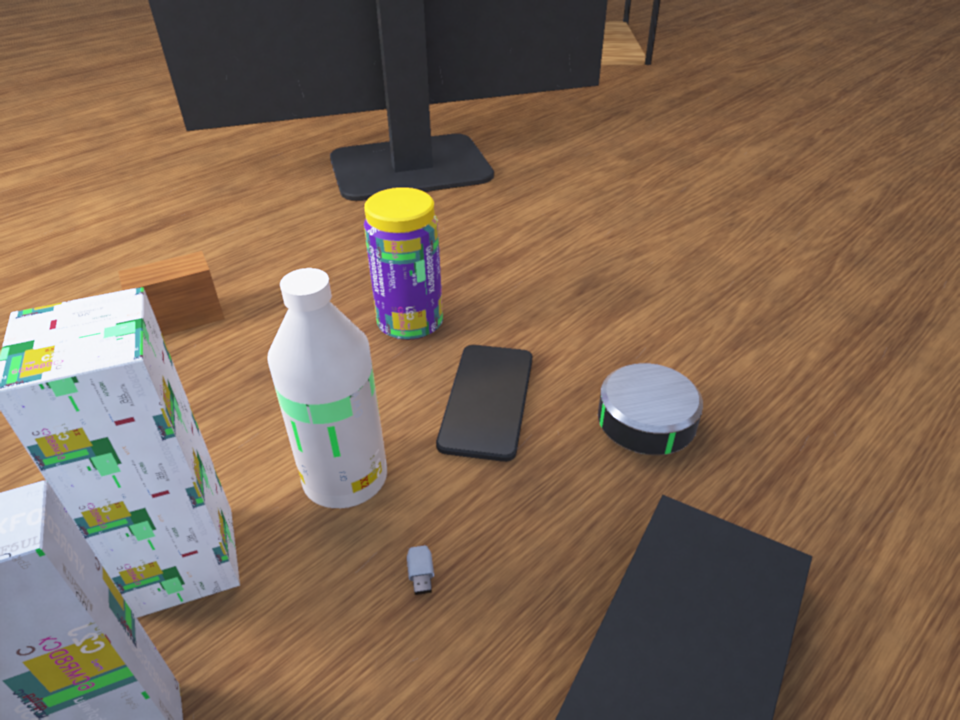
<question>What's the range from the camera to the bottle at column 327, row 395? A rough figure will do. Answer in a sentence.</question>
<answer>Its depth is about 450mm.</answer>
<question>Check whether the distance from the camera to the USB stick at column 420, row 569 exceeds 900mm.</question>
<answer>No.</answer>
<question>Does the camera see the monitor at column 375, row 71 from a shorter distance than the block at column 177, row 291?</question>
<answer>No.</answer>
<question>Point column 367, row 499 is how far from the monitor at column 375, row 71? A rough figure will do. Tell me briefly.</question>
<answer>Around 613mm, point to point.</answer>
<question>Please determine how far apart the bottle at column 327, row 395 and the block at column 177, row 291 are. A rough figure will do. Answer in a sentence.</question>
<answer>My estimate is 313mm.</answer>
